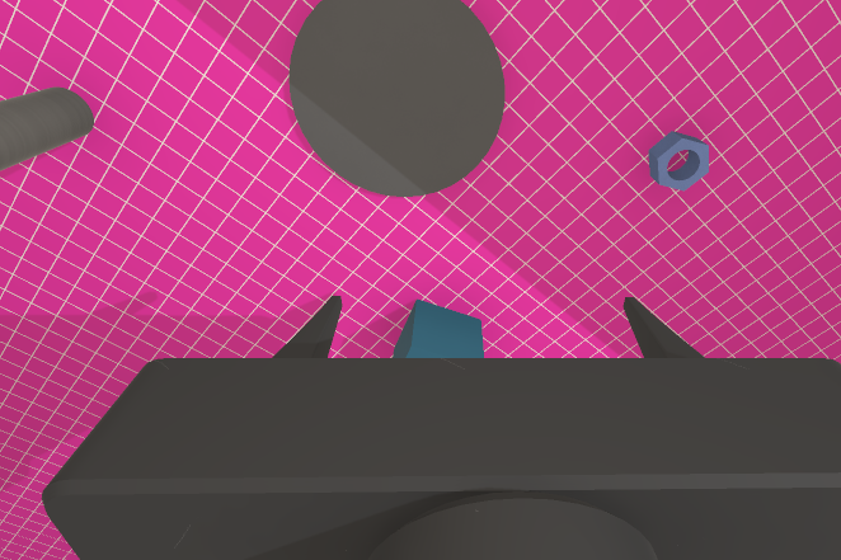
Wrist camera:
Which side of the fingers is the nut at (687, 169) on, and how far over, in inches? Right by 4.5 inches.
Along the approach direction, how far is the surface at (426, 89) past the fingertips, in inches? Approx. 4.5 inches.
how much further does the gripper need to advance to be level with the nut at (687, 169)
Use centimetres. Approx. 11.2 centimetres.
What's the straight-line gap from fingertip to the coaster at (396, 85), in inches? Approx. 5.1 inches.
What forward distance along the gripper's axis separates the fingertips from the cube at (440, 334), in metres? Approx. 0.090 metres.
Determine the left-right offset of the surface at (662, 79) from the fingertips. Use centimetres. Right by 9.4 centimetres.
